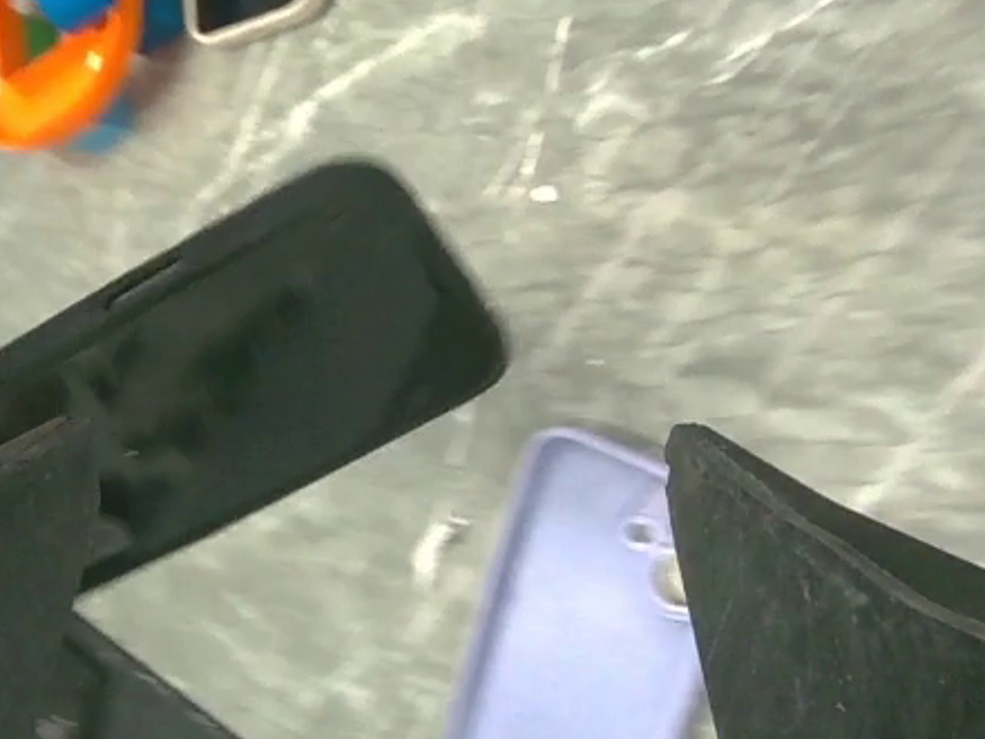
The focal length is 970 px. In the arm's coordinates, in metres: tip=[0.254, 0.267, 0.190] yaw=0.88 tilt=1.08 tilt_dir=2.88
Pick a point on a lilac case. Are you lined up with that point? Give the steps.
Lilac case: pixel (577, 695)
Going straight down, the gripper lands at: (764, 414)
Error right in the picture ~ -0.062 m
Error up in the picture ~ -0.094 m
Picture right, in the arm's axes = (cos(yaw), sin(yaw)) = (cos(0.88), sin(0.88)) = (0.637, 0.771)
Picture up, in the arm's axes = (-sin(yaw), cos(yaw)) = (-0.771, 0.637)
Move = error right * picture right + error up * picture up = -0.062 * (0.637, 0.771) + (-0.094) * (-0.771, 0.637) = (0.033, -0.108) m
Target = tip + move = (0.254, 0.267) + (0.033, -0.108) = (0.287, 0.159) m
Distance to move = sqrt(0.033**2 + (-0.108)**2) = 0.113 m
Lined up (within 0.02 m)? 0.113 >= 0.02, so no
